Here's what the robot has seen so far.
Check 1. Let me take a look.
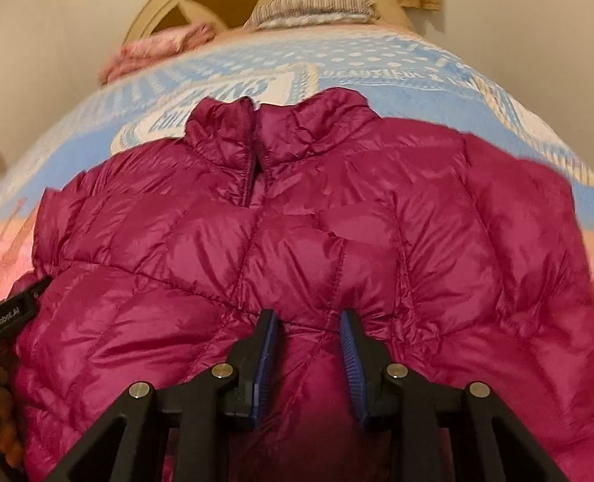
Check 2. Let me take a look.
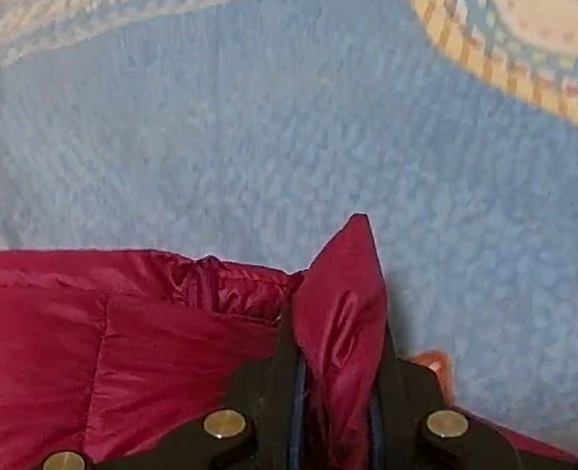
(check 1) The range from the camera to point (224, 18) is 1184 millimetres.
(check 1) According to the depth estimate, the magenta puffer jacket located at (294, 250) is 125 millimetres from the camera.
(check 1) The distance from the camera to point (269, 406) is 95 millimetres.
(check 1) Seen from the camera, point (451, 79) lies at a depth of 362 millimetres.
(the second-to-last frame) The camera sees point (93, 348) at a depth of 102 millimetres.
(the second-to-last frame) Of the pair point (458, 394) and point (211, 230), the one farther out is point (211, 230).
